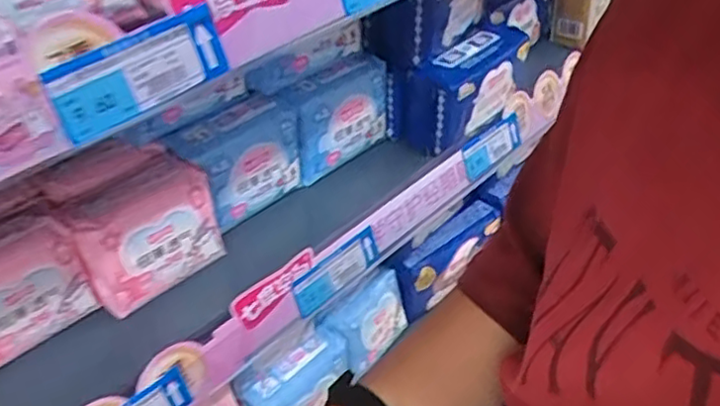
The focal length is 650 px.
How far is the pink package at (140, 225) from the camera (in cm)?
51.8
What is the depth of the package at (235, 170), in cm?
57.8
